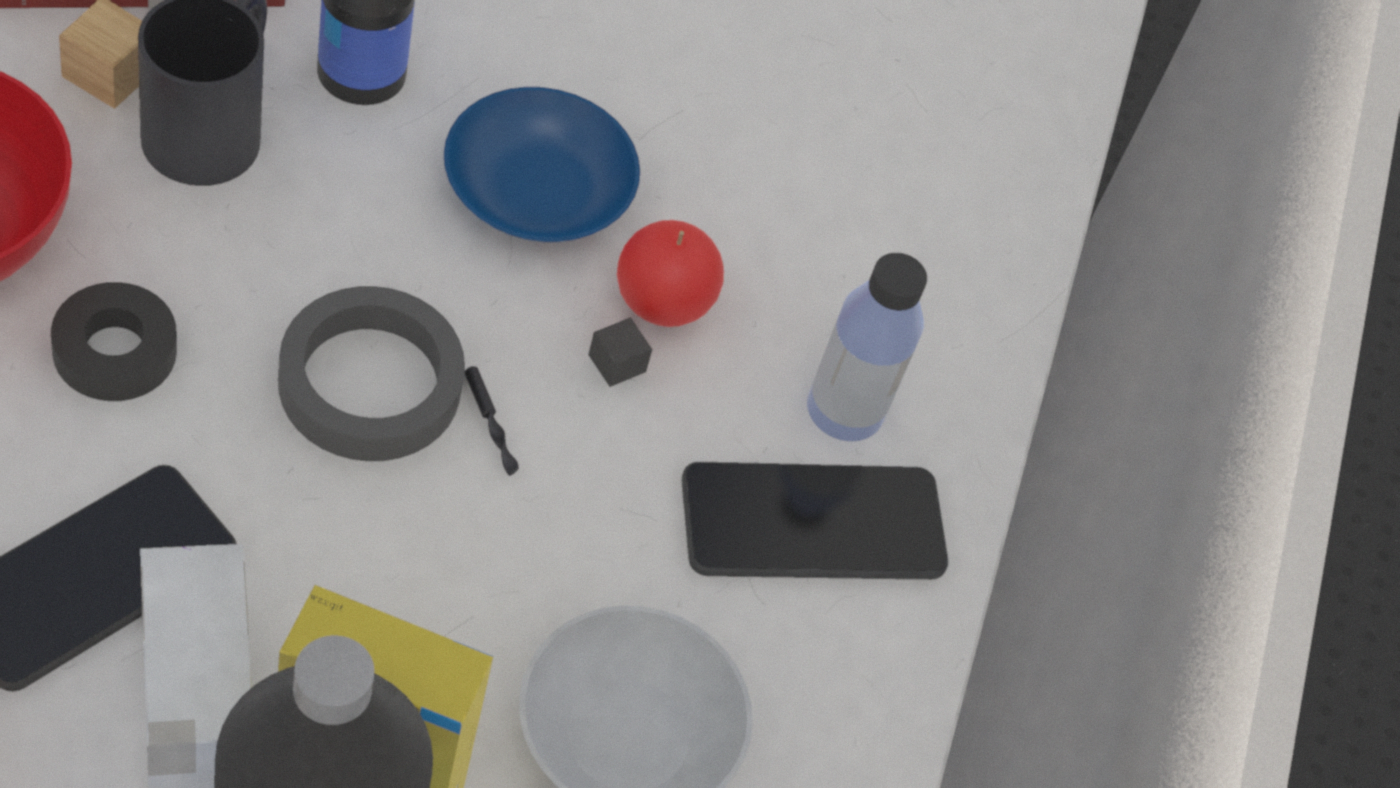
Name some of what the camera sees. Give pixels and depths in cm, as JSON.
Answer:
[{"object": "phone", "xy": [813, 521], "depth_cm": 134.5}]

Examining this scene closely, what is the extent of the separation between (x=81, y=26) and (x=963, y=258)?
550 millimetres

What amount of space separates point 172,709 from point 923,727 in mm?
404

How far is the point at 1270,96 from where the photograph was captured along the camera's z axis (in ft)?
5.136

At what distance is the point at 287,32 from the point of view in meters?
1.487

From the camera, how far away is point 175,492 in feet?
4.211

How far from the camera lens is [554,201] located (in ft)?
4.740

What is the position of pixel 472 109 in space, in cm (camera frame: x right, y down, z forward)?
(-13.8, -17.2, 144.7)

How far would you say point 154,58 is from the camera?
139.1 centimetres

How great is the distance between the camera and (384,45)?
4.673 feet

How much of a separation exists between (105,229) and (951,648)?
0.541 metres

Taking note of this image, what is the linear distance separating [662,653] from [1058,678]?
16.19 inches

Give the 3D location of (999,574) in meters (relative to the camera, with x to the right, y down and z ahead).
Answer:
(0.262, 0.158, 2.089)

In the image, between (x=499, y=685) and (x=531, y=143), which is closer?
(x=499, y=685)

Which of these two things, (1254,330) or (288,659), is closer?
(288,659)

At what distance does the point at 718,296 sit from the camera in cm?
139.5

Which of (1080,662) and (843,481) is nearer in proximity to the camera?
(843,481)

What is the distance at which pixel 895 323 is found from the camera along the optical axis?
130.5 centimetres
